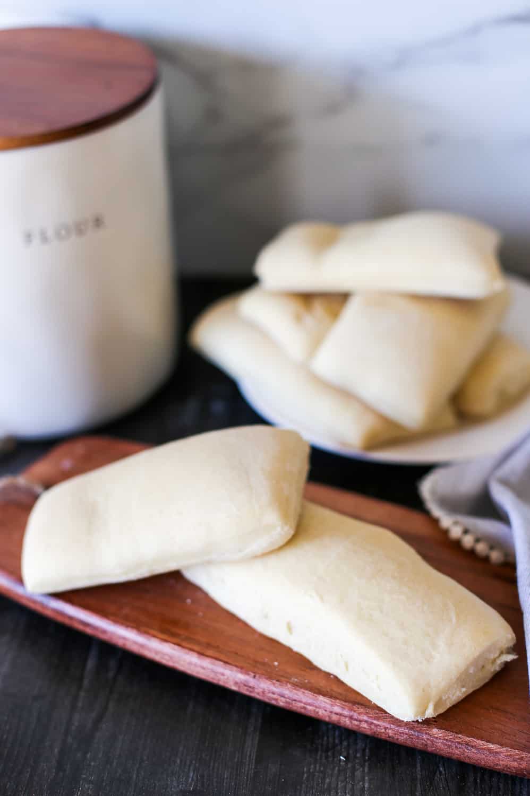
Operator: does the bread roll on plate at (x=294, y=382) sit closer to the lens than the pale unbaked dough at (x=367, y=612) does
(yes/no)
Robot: No
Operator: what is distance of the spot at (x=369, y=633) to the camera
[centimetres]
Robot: 44.6 centimetres
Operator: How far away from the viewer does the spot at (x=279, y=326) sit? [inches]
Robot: 23.7 inches
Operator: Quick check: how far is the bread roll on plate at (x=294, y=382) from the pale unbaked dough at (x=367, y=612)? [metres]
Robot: 0.159 metres
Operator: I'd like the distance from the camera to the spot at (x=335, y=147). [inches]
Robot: 26.5 inches
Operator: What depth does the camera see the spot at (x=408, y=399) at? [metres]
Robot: 0.549 metres
